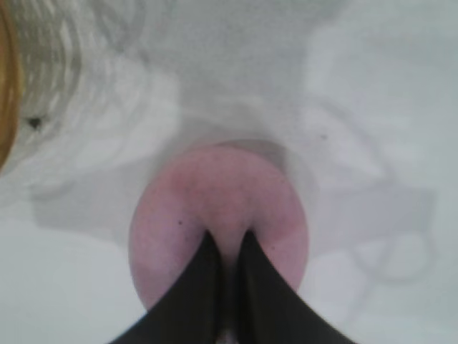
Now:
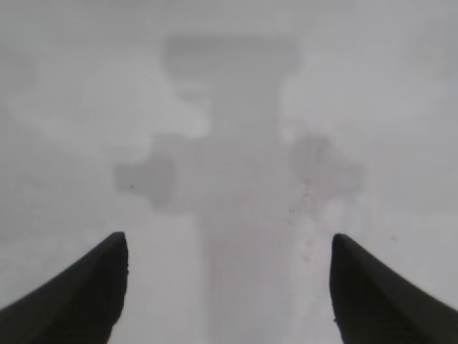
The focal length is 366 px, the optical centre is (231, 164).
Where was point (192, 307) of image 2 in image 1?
[429, 260]
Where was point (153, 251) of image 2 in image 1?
[425, 159]
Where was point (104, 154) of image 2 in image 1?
out of view
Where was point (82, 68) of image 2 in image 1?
out of view
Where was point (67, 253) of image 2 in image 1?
[293, 113]
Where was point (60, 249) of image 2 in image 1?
[286, 101]
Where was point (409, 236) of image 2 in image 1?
out of view
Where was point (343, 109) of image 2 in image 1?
out of view
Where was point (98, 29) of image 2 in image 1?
out of view
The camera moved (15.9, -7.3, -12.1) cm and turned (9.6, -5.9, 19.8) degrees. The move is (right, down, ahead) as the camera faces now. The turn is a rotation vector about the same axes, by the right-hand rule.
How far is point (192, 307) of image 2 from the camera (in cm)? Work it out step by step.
In image 1: (429, 260)
Lens distortion: small
Corrected for the turn = (429, 260) rotated by (-9.6, 5.9, -19.8) degrees = (526, 247)
Disparity in x = 526 - 192 = 334 px
Pixels from centre = 526 - 231 = 295 px
Depth = (focal length * move right - pixels from centre * move ahead) / disparity = (366 * 15.9 - 295 * (-12.1)) / 334 = (5819.4 - (-3569.5)) / 334 = 9388.9 / 334 = 28.1 cm
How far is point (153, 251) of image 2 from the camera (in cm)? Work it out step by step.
In image 1: (425, 159)
Lens distortion: small
Corrected for the turn = (425, 159) rotated by (-9.6, 5.9, -19.8) degrees = (471, 145)
Disparity in x = 471 - 153 = 318 px
Pixels from centre = 471 - 231 = 240 px
Depth = (focal length * move right - pixels from centre * move ahead) / disparity = (366 * 15.9 - 240 * (-12.1)) / 318 = (5819.4 - (-2904)) / 318 = 8723.4 / 318 = 27.4 cm
